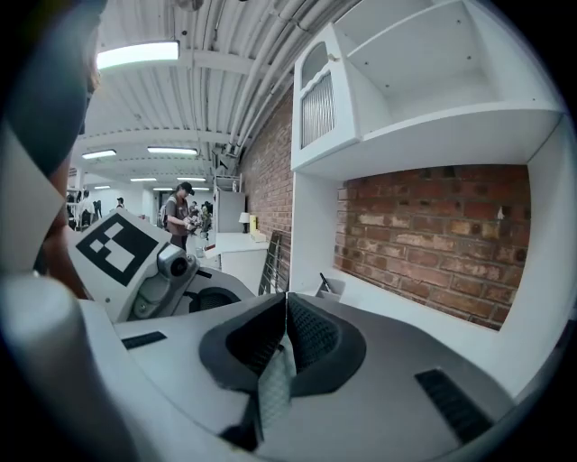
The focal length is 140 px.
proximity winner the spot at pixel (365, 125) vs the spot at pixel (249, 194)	spot at pixel (365, 125)
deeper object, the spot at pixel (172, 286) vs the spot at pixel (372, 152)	spot at pixel (372, 152)
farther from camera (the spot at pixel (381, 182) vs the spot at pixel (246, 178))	spot at pixel (246, 178)
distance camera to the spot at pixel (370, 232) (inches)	21
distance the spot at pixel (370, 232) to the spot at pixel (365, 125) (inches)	17
